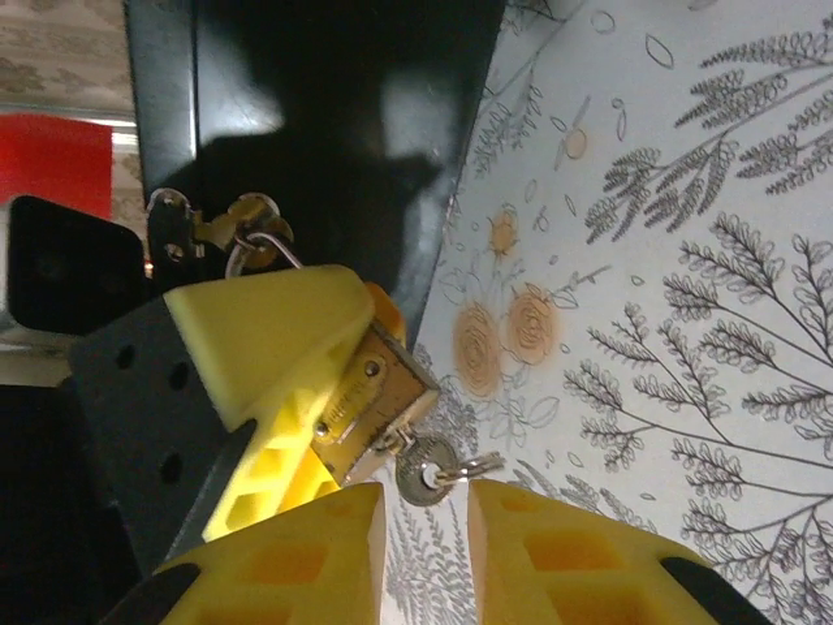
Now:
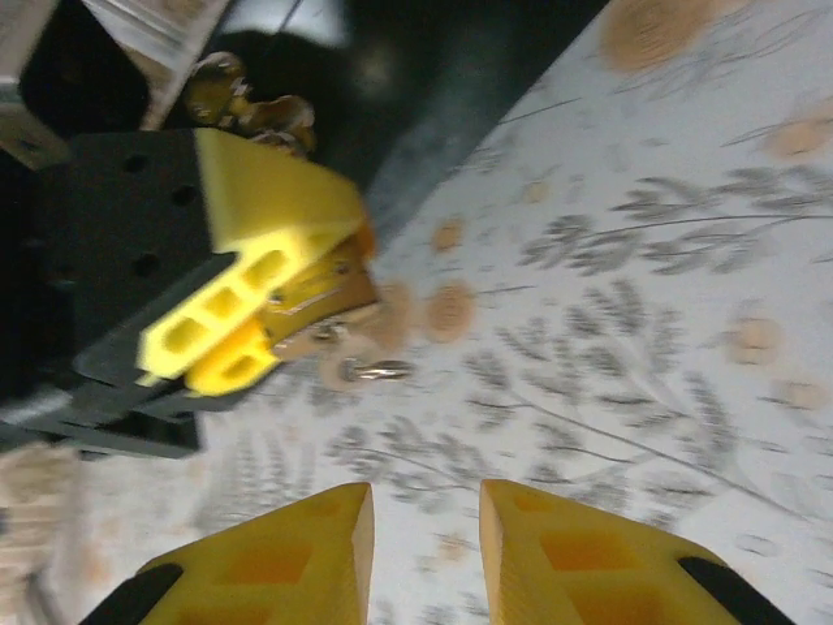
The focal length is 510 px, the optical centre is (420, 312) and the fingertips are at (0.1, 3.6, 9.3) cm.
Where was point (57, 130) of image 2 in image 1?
[64, 331]
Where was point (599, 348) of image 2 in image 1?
[720, 328]
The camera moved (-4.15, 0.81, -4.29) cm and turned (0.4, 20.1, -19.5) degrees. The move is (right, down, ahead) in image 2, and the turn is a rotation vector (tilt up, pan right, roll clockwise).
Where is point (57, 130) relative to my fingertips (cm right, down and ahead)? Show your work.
Match in image 1: (64, 331)
Lens distortion: small
Corrected for the turn = (64, 331) rotated by (-0.4, -20.1, 19.5) degrees = (-281, 134)
Parallax in x = -281 - 57 = -338 px
Pixels from centre = -281 - 420 = -701 px
Depth = (focal length * move right - pixels from centre * move ahead) / parallax = (510 * (-4.15) - (-701) * (-4.29)) / (-338) = (-2116.5 - 3007.29) / (-338) = -5123.79 / (-338) = 15.2 cm
Right of the camera ~ -11.0 cm
Down from the camera ~ -5.5 cm
From the fingertips = (right, down, depth) - fingertips = (-11.0, -5.5, 15.2) - (0.1, 3.6, 9.3) = (-11.1, -9.1, 5.9) cm
If I closed now, would that point be between the fingertips? no
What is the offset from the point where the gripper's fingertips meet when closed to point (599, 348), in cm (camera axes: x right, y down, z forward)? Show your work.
Match in image 1: (720, 328)
Lens distortion: small
Corrected for the turn = (720, 328) rotated by (-0.4, -20.1, 19.5) degrees = (497, 389)
Parallax in x = 497 - 599 = -102 px
Pixels from centre = 497 - 420 = 77 px
Depth = (focal length * move right - pixels from centre * move ahead) / parallax = (510 * (-4.15) - 77 * (-4.29)) / (-102) = (-2116.5 - (-330.33)) / (-102) = -1786.17 / (-102) = 17.5 cm
Right of the camera = (x - centre x) * depth / focal length = (599 - 420) * 17.5 / 510 = 6.1 cm
Down from the camera = (y - centre y) * depth / focal length = (348 - 312) * 17.5 / 510 = 1.2 cm
From the fingertips = (right, down, depth) - fingertips = (6.1, 1.2, 17.5) - (0.1, 3.6, 9.3) = (6.0, -2.4, 8.2) cm
If I closed now, would that point be between the fingertips? no
